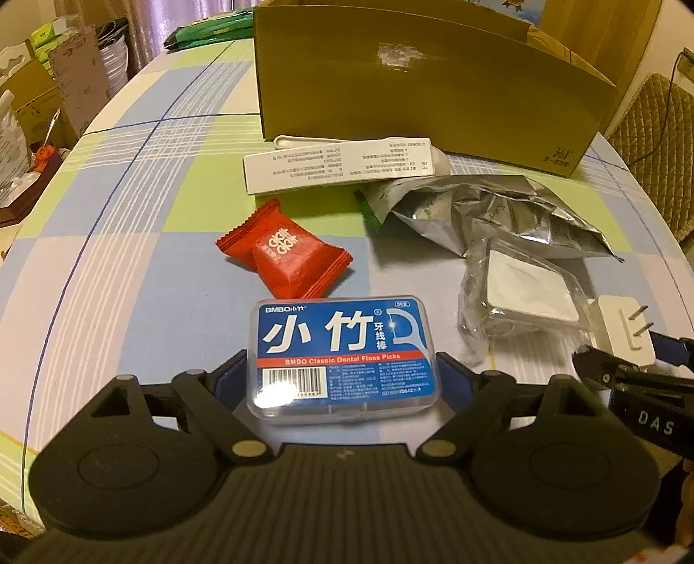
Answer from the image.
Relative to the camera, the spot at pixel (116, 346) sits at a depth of 15.6 centimeters.
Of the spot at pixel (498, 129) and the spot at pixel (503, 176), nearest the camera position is the spot at pixel (503, 176).
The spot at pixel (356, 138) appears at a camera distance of 27.4 centimeters.
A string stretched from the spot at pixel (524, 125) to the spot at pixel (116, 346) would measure 36.8 centimeters.
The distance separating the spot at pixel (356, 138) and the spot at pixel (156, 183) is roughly 18.2 centimeters.
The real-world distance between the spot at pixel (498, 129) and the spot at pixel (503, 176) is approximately 11.8 centimeters.
